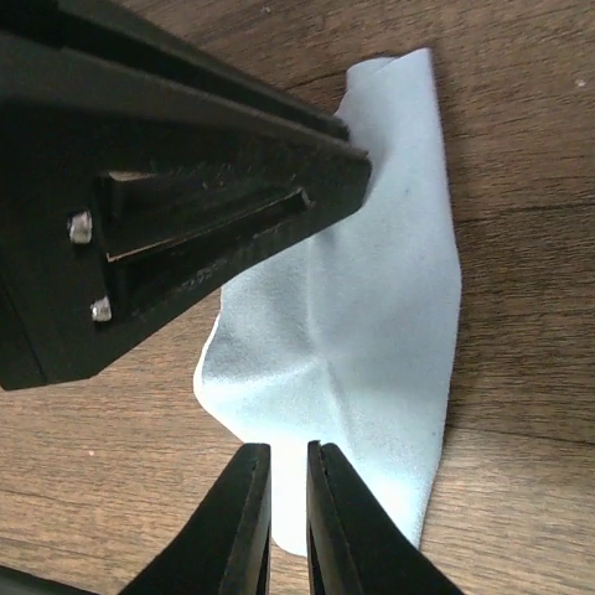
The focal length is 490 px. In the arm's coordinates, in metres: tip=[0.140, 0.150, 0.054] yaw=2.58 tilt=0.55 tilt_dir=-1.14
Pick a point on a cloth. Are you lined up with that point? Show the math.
Cloth: pixel (330, 346)
Going straight down, the gripper lands at: (351, 410)
Error right in the picture ≈ -0.006 m
Error up in the picture ≈ 0.017 m
Picture right, in the arm's axes = (cos(yaw), sin(yaw)) = (cos(2.58), sin(2.58)) = (-0.846, 0.533)
Picture up, in the arm's axes = (-sin(yaw), cos(yaw)) = (-0.533, -0.846)
Move = error right × picture right + error up × picture up = -0.006 × (-0.846, 0.533) + 0.017 × (-0.533, -0.846) = (-0.004, -0.018) m
Target = tip + move = (0.140, 0.150) + (-0.004, -0.018) = (0.136, 0.132) m
Length of the move = √((-0.004)² + (-0.018)²) = 0.018 m
Lined up (within 0.02 m)? 0.018 < 0.02, so yes
